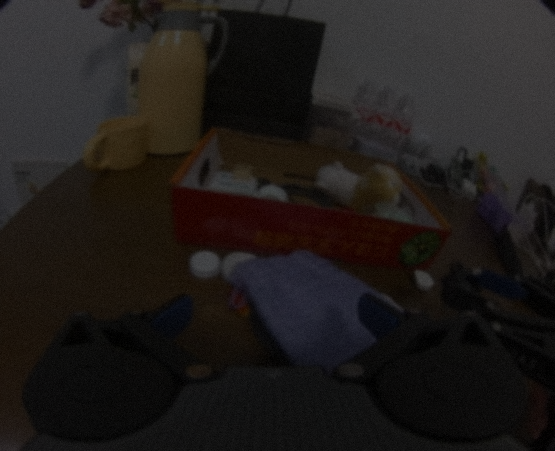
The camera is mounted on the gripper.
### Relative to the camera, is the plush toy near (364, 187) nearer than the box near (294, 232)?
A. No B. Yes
A.

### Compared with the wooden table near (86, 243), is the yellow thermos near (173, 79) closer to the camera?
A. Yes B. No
B.

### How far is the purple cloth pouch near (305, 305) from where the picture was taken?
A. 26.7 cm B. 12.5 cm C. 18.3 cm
C.

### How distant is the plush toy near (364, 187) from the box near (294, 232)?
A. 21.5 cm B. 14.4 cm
B.

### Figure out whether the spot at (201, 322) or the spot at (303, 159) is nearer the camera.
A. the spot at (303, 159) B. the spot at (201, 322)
B.

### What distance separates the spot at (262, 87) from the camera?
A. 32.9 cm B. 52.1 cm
B.

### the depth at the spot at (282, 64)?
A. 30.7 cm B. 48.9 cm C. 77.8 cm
B.

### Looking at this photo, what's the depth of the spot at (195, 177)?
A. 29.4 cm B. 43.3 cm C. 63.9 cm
A.

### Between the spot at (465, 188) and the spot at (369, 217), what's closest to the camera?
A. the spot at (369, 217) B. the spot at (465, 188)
A.

